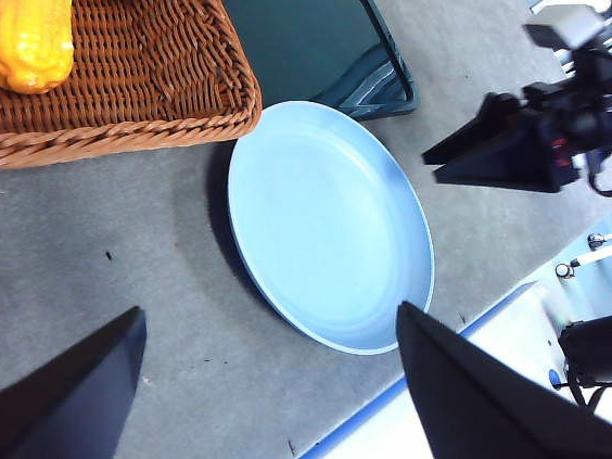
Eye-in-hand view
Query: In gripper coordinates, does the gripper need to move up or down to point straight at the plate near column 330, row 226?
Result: Down
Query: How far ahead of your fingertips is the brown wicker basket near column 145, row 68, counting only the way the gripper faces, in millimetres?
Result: About 248 millimetres
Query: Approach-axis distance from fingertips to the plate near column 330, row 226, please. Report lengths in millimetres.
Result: About 260 millimetres
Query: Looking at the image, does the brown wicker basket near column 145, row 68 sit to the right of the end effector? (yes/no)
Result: No
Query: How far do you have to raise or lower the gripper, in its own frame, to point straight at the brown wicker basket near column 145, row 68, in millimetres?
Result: 36 millimetres up
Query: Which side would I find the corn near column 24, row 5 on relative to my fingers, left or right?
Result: Left
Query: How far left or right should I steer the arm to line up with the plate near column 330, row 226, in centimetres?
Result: 4.5 centimetres to the right
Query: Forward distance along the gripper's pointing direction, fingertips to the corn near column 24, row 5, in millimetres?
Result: About 165 millimetres
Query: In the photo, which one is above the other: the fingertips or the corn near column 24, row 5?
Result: The corn near column 24, row 5
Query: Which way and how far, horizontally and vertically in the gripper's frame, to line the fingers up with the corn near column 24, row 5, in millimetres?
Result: 127 millimetres to the left, 75 millimetres up
